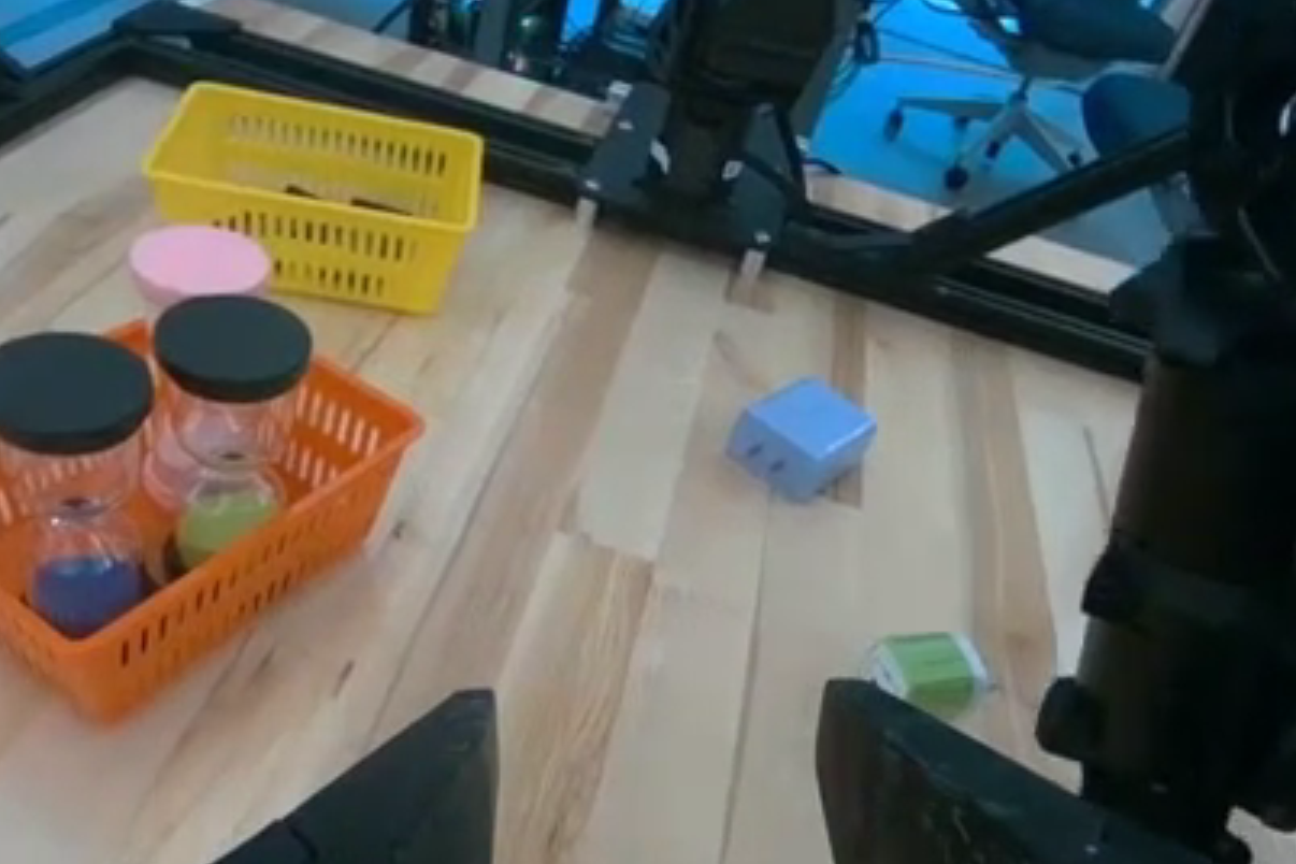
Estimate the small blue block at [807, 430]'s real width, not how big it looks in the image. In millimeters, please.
52 mm or so.
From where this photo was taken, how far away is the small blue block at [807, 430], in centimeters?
Depth: 48 cm.
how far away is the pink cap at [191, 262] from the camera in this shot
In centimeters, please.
Close to 34 cm.
